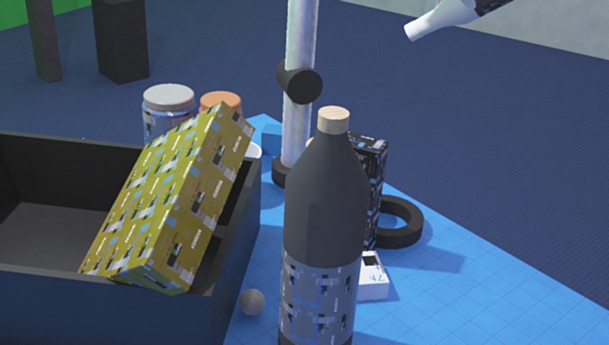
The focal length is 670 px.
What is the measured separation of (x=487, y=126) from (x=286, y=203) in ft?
7.462

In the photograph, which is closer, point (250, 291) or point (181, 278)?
point (181, 278)

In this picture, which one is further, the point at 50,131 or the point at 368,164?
the point at 50,131

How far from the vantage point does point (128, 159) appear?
96.6 cm

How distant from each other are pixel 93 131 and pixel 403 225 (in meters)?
1.835

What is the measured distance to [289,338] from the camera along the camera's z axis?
0.753 meters

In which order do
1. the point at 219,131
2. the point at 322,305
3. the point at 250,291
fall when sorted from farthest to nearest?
the point at 250,291 → the point at 219,131 → the point at 322,305

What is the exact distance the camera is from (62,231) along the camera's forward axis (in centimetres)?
97.0

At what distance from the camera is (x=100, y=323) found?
0.731 m

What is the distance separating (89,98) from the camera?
283.1 centimetres

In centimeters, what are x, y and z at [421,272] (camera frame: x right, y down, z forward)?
(16.4, 14.1, 93.7)

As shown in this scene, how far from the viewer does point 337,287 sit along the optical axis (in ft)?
2.304

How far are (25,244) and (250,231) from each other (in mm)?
320

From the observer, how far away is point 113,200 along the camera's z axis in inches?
39.57

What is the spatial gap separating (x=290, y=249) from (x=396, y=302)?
0.246 meters

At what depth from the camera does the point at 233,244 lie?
0.796 m

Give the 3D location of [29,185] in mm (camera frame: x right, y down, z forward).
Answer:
(-417, 20, 1011)
